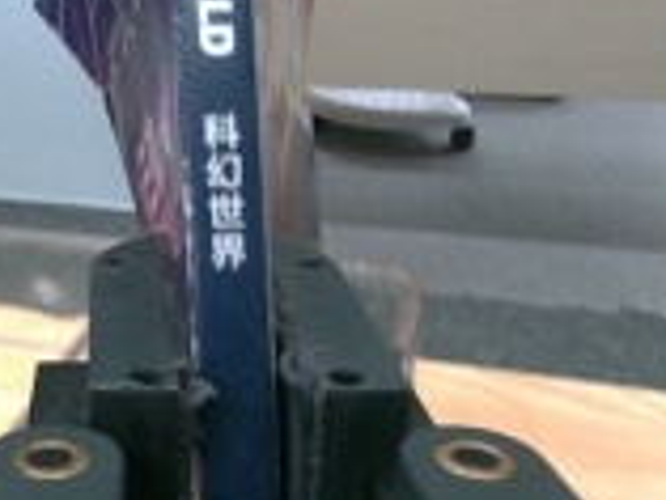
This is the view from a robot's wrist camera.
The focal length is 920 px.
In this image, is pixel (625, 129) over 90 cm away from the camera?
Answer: yes
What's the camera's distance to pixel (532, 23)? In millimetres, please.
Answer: 1428 mm
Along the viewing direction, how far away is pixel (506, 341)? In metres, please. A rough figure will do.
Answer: 1.50 m
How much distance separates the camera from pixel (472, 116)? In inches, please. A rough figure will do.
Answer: 86 in
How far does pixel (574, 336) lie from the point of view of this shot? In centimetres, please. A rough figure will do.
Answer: 152 cm
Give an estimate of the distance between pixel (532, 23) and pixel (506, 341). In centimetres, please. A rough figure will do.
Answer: 47 cm
